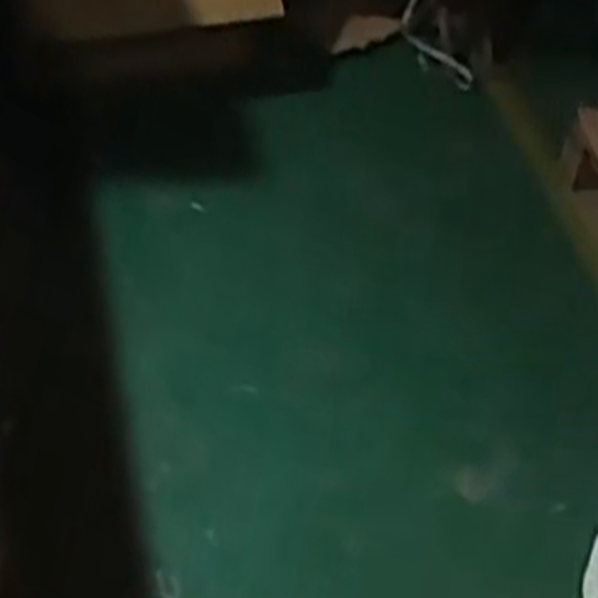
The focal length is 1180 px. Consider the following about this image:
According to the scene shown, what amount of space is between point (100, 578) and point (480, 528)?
61.2 centimetres

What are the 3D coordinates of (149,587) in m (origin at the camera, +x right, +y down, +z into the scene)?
(-0.217, 0.417, 1.677)

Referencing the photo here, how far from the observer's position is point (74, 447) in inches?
71.63

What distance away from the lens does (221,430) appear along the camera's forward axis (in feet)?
6.47

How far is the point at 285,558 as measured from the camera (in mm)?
1773

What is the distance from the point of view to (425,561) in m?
1.81

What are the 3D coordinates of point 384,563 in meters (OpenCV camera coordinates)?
(0.131, 0.405, 1.798)

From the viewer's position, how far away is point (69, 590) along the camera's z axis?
1.62 metres

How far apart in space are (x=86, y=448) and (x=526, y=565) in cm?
71.0

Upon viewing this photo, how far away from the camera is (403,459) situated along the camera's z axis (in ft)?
6.25

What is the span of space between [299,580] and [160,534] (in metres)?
0.22

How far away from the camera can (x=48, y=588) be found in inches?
63.11

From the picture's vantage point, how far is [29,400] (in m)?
1.84

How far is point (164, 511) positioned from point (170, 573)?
118 mm

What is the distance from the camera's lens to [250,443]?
1.96 meters

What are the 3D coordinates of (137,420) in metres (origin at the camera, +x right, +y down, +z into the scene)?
(-0.273, 0.205, 1.963)
